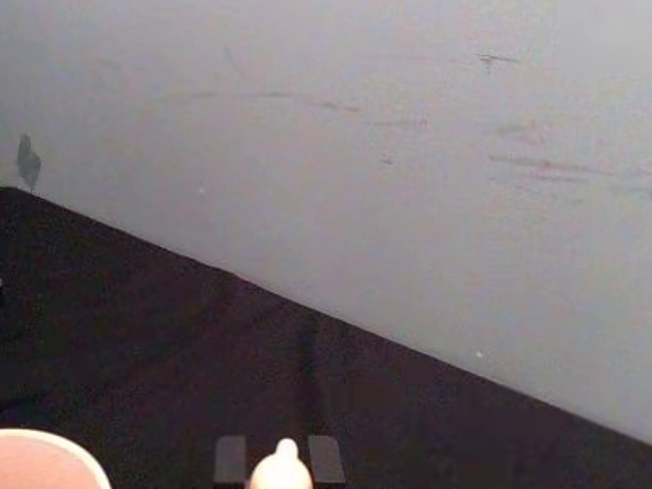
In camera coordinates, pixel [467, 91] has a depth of 41.4 cm.
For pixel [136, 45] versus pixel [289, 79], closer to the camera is pixel [289, 79].
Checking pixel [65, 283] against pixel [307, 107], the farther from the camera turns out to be pixel [65, 283].
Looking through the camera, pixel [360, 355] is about 48.3 cm away.
